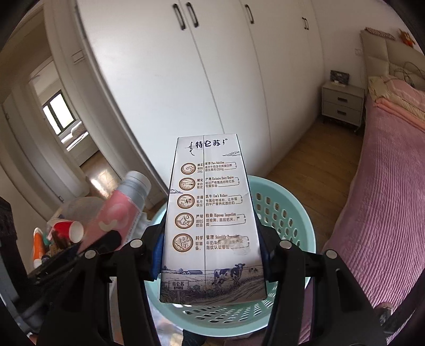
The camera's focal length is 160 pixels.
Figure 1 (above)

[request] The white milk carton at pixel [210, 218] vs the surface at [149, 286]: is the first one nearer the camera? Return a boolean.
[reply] true
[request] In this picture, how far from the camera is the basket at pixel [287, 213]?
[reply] 22.9 centimeters
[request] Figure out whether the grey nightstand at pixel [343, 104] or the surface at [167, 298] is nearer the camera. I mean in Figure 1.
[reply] the surface at [167, 298]
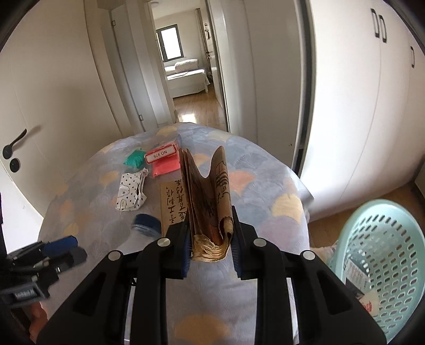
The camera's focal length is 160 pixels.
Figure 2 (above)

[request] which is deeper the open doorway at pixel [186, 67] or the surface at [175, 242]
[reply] the open doorway at pixel [186, 67]
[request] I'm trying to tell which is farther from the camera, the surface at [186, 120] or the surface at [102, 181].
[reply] the surface at [186, 120]
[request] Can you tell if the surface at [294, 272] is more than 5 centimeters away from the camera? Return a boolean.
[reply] true
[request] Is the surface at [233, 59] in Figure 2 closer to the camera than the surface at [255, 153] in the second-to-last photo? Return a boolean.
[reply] true
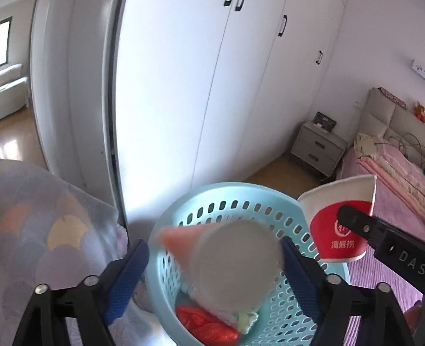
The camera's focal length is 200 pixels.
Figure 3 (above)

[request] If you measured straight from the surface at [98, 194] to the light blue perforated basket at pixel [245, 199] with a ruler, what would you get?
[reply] 72.8 centimeters
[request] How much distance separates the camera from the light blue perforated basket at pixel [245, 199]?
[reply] 29.7 centimeters
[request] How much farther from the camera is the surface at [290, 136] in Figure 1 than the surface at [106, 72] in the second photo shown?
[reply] 35.5 centimeters
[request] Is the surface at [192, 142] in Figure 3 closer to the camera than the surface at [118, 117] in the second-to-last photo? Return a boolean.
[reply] true
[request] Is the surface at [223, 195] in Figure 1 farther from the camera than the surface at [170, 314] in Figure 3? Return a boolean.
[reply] false
